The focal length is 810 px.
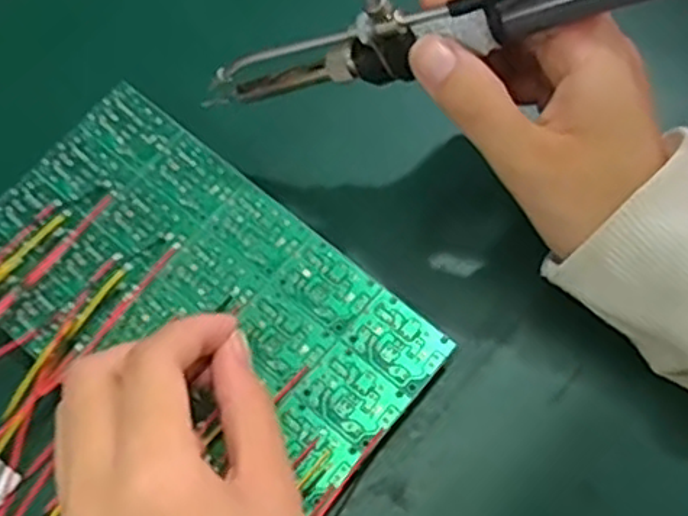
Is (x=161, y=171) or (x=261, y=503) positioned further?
(x=161, y=171)

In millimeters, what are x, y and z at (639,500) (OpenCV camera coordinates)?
(107, 88, 288)

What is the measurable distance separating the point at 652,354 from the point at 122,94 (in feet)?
0.753

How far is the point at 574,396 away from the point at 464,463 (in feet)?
0.158

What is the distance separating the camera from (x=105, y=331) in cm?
30.5

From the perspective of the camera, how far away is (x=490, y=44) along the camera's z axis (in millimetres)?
256

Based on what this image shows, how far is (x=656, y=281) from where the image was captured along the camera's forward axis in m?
0.258

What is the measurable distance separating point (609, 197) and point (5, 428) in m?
0.226

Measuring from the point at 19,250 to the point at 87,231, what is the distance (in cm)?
2.7

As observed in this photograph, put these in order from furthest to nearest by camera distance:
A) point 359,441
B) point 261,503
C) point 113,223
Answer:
point 113,223, point 359,441, point 261,503

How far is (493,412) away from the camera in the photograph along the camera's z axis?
29.9 centimetres

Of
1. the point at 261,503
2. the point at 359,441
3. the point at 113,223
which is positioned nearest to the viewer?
the point at 261,503

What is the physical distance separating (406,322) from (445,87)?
88 millimetres

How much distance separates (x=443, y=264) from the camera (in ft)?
1.054

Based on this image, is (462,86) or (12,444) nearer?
(462,86)

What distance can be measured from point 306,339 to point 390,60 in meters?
0.104

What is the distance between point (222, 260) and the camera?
1.021 ft

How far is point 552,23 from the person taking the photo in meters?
0.251

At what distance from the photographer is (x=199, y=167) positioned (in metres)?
0.325

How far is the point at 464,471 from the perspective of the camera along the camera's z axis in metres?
0.294

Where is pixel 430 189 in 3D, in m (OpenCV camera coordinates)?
(0.035, -0.028, 0.328)

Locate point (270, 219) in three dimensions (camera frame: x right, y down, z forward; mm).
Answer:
(-28, -15, 315)
